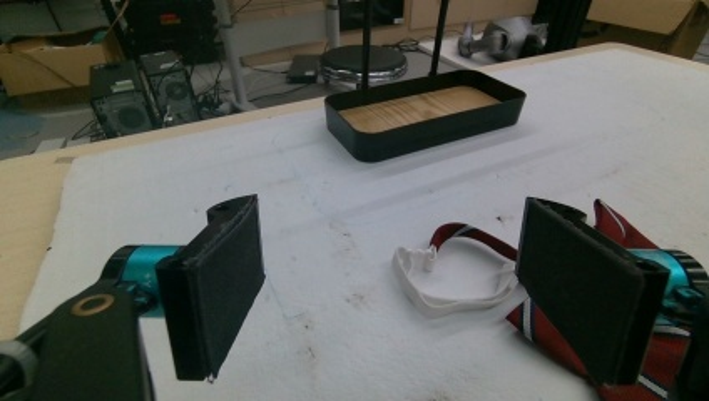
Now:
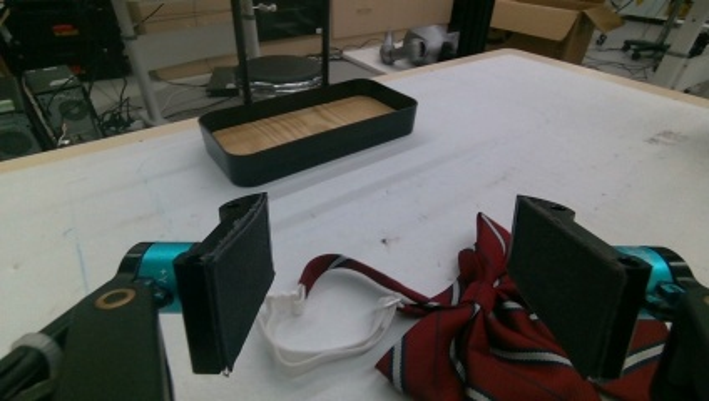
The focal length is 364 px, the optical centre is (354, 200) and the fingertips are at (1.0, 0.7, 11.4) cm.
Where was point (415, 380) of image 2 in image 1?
[543, 332]
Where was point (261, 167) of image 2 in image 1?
[381, 146]
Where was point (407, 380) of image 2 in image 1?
[536, 331]
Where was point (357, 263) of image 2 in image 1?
[482, 232]
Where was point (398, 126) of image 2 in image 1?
[505, 116]
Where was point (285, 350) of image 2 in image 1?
[425, 295]
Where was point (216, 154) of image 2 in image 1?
[341, 131]
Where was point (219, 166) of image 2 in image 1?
[342, 142]
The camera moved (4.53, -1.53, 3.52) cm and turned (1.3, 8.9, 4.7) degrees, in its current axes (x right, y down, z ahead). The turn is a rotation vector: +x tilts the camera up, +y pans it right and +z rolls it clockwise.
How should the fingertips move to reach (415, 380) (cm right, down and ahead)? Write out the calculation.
Match in image 1: (543, 332)
Lens distortion: small
Without the rotation = (543, 332) rotated by (-1.3, -8.9, -4.7) degrees = (487, 319)
Shift in x = 487 - 415 = 72 px
Pixels from centre = 487 - 354 = 133 px
Depth = (focal length * move right - pixels from centre * move ahead) / shift = (364 * 4.53 - 133 * 3.52) / 72 = (1648.92 - 468.16) / 72 = 1180.76 / 72 = 16.4 cm
Right of the camera = (x - centre x) * depth / focal length = (415 - 354) * 16.4 / 364 = 2.7 cm
Down from the camera = (y - centre y) * depth / focal length = (380 - 200) * 16.4 / 364 = 8.1 cm
From the fingertips = (right, down, depth) - fingertips = (2.7, 8.1, 16.4) - (1.0, 0.7, 11.4) = (1.7, 7.4, 5.0) cm
Is that point where the fingertips would close? no
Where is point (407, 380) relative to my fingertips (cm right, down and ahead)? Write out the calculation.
Match in image 1: (536, 331)
Lens distortion: small
Without the rotation = (536, 331) rotated by (-1.3, -8.9, -4.7) degrees = (481, 319)
Shift in x = 481 - 407 = 74 px
Pixels from centre = 481 - 354 = 127 px
Depth = (focal length * move right - pixels from centre * move ahead) / shift = (364 * 4.53 - 127 * 3.52) / 74 = (1648.92 - 447.04) / 74 = 1201.88 / 74 = 16.2 cm
Right of the camera = (x - centre x) * depth / focal length = (407 - 354) * 16.2 / 364 = 2.4 cm
Down from the camera = (y - centre y) * depth / focal length = (380 - 200) * 16.2 / 364 = 8.0 cm
From the fingertips = (right, down, depth) - fingertips = (2.4, 8.0, 16.2) - (1.0, 0.7, 11.4) = (1.4, 7.3, 4.8) cm
Is that point where the fingertips would close? no
